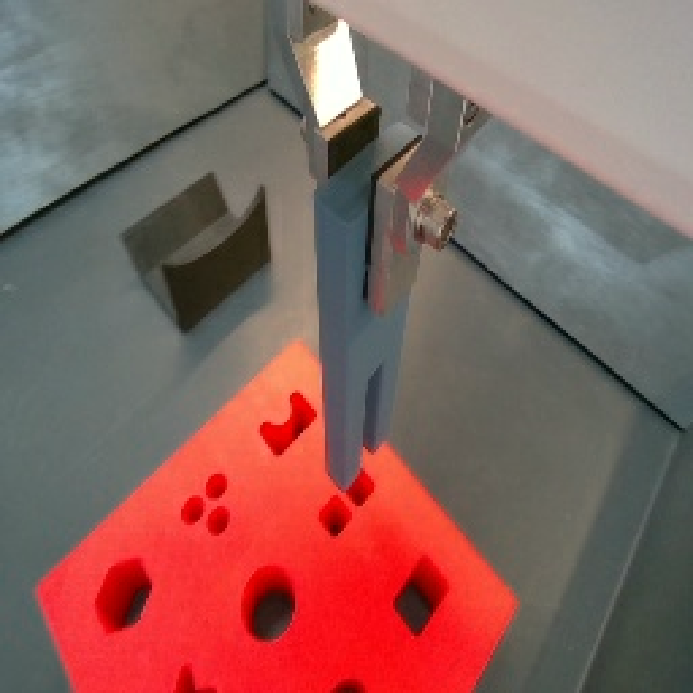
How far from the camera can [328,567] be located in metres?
0.29

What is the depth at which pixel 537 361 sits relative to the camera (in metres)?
0.43

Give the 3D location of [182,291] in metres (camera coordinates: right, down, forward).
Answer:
(-0.148, -0.042, 0.402)

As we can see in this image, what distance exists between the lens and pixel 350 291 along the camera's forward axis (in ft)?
0.43

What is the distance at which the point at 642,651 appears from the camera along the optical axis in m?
0.28

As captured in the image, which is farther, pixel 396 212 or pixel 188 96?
pixel 188 96

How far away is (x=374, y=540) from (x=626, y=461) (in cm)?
25.5

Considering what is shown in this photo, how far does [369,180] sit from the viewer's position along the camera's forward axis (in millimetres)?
124

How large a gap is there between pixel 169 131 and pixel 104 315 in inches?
9.61

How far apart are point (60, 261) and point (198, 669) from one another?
381mm

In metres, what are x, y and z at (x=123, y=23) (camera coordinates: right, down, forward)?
(-0.267, -0.304, 0.520)

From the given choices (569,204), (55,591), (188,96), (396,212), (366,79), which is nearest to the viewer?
(396,212)

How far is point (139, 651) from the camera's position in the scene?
0.26 m

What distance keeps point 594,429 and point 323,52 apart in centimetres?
39.6

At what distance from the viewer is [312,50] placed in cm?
10.7

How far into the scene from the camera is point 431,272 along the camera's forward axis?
48.2 cm

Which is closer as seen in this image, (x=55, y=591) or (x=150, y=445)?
(x=55, y=591)

